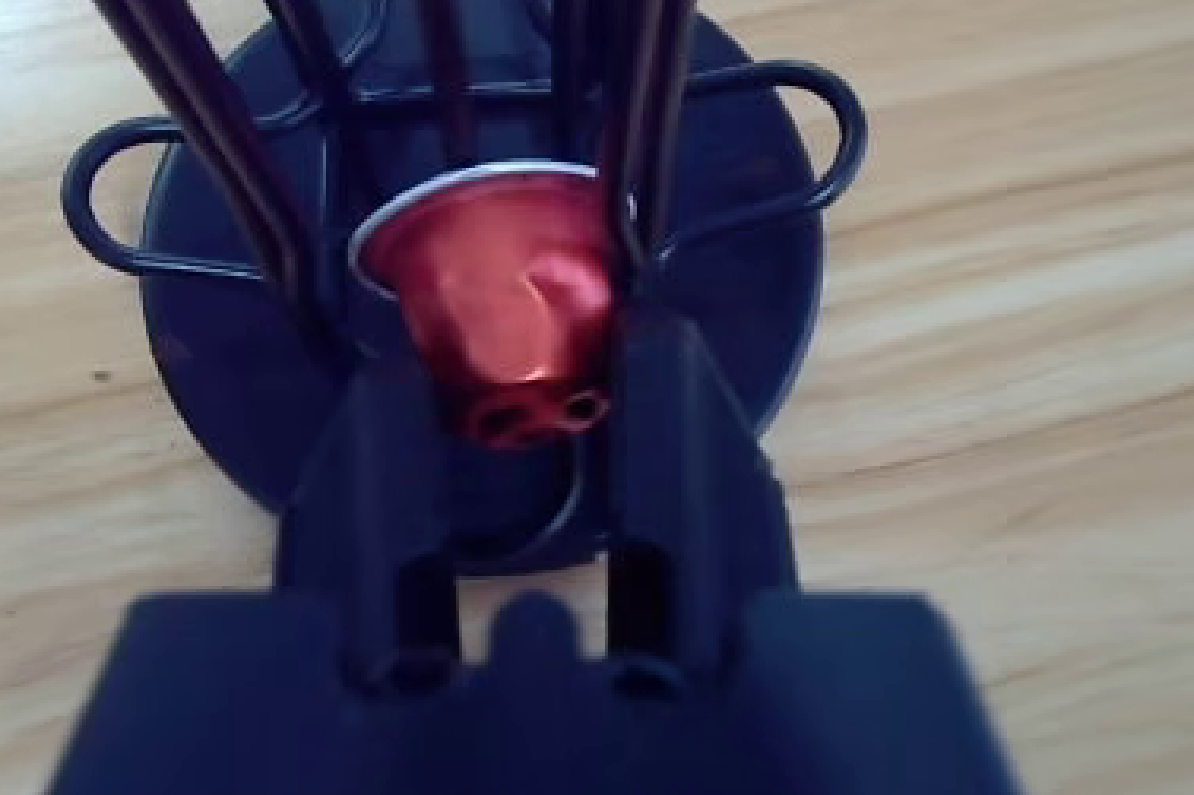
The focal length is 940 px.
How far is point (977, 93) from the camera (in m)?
0.17
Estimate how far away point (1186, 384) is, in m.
0.15
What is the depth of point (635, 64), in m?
0.08
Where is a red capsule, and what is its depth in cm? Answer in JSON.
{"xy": [495, 251], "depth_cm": 10.3}
